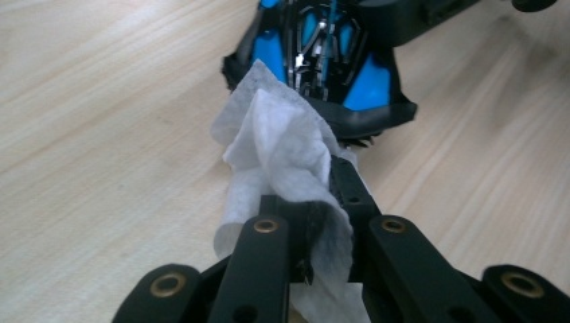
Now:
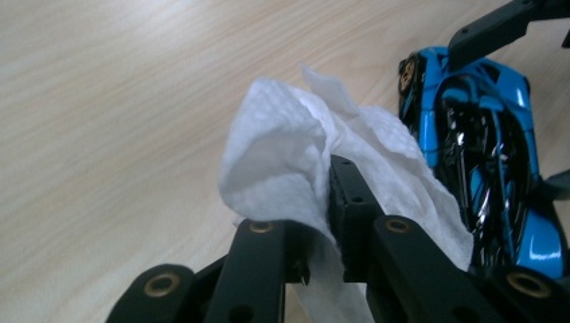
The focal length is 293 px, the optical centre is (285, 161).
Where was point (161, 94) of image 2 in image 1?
out of view
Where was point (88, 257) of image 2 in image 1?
out of view
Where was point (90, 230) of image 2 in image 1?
out of view
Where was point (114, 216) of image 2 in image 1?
out of view
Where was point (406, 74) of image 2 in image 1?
out of view
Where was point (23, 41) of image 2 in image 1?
out of view
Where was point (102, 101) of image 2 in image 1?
out of view
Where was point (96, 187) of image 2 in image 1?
out of view
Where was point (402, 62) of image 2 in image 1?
out of view
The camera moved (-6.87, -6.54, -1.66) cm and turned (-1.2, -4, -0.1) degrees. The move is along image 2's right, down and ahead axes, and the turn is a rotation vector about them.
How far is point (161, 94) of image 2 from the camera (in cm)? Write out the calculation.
Match in image 1: out of view, so can't triangulate
Depth ≈ 16.8 cm
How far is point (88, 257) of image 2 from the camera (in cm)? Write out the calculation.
Match in image 1: out of view, so can't triangulate
Depth ≈ 13.0 cm
